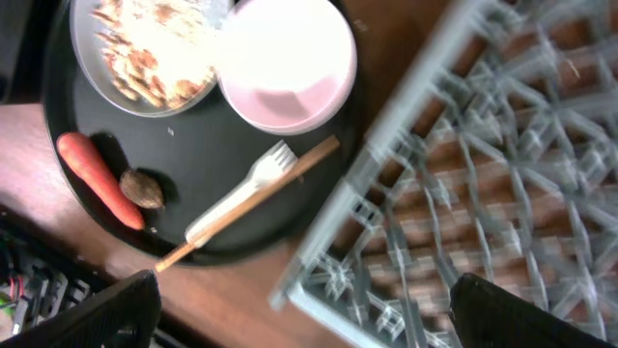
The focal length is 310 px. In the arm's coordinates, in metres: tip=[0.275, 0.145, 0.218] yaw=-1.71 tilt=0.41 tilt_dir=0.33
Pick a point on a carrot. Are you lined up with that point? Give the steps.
Carrot: at (78, 151)
Where the gripper would land: (341, 212)
Error right in the image: about -0.299 m
Error up in the image: about 0.043 m
Image right, in the arm's axes = (cos(yaw), sin(yaw)) = (cos(-1.71), sin(-1.71)) = (-0.139, -0.990)
Image up, in the arm's axes = (-sin(yaw), cos(yaw)) = (0.990, -0.139)
Move = error right * image right + error up * image up = -0.299 * (-0.139, -0.990) + 0.043 * (0.990, -0.139) = (0.084, 0.290) m
New position = tip + move = (0.275, 0.145) + (0.084, 0.290) = (0.359, 0.435) m
Distance to move = sqrt(0.084^2 + 0.290^2) = 0.302 m
Lined up (within 0.02 m)? 0.302 >= 0.02, so no
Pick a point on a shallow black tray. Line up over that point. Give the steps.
Shallow black tray: at (196, 148)
Where the gripper would land: (341, 212)
Error right in the image: about -0.169 m
Error up in the image: about 0.046 m
Image right, in the arm's axes = (cos(yaw), sin(yaw)) = (cos(-1.71), sin(-1.71)) = (-0.139, -0.990)
Image up, in the arm's axes = (-sin(yaw), cos(yaw)) = (0.990, -0.139)
Move = error right * image right + error up * image up = -0.169 * (-0.139, -0.990) + 0.046 * (0.990, -0.139) = (0.069, 0.161) m
New position = tip + move = (0.275, 0.145) + (0.069, 0.161) = (0.344, 0.306) m
Distance to move = sqrt(0.069^2 + 0.161^2) = 0.175 m
Lined up already (within 0.02 m)? 0.175 >= 0.02, so no
